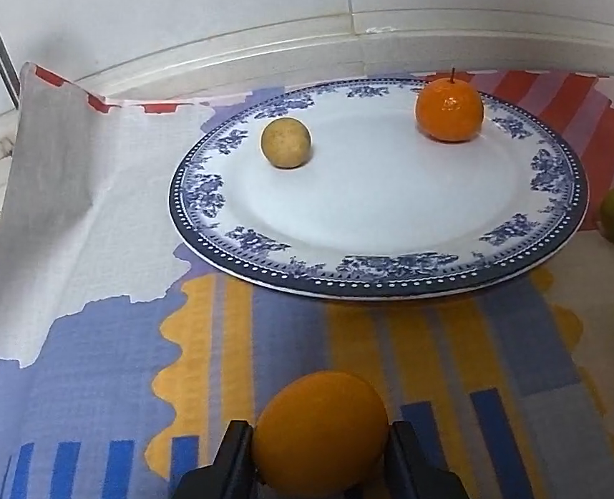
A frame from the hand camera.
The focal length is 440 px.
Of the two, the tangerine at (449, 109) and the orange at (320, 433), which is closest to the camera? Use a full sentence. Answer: The tangerine at (449, 109) and the orange at (320, 433) differ in depth, and the closer of them is the orange.
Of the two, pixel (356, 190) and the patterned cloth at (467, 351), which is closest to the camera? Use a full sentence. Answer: Pixel (356, 190) and the patterned cloth at (467, 351) differ in depth, and the closer of them is the patterned cloth at (467, 351).
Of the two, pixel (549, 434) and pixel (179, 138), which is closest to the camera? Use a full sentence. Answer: Pixel (549, 434) and pixel (179, 138) differ in depth, and the closer of them is pixel (549, 434).
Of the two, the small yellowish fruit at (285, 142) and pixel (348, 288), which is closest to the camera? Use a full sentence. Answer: The small yellowish fruit at (285, 142) and pixel (348, 288) differ in depth, and the closer of them is pixel (348, 288).
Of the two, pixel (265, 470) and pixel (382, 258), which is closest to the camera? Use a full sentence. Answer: Pixel (265, 470) and pixel (382, 258) differ in depth, and the closer of them is pixel (265, 470).
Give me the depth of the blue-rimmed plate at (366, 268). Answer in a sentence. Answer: The camera's distance to the blue-rimmed plate at (366, 268) comes out to 16.2 cm.
